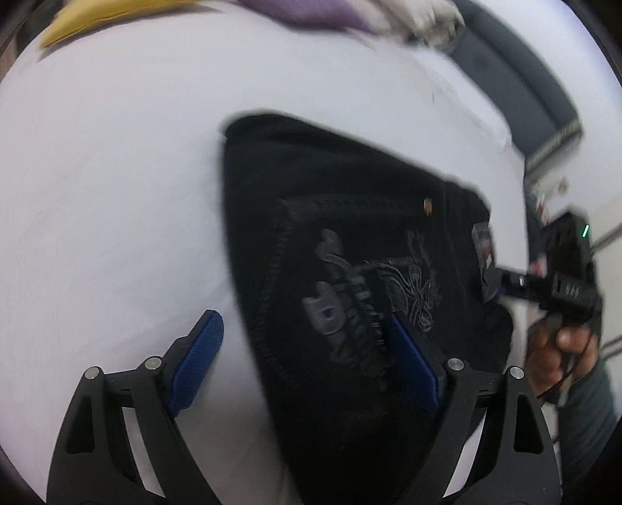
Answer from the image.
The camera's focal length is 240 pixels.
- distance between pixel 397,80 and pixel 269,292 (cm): 34.0
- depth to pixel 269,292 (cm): 9.8
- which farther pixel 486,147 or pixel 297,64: pixel 486,147
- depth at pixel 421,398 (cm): 6.6
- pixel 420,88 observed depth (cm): 29.3
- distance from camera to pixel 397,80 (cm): 25.8
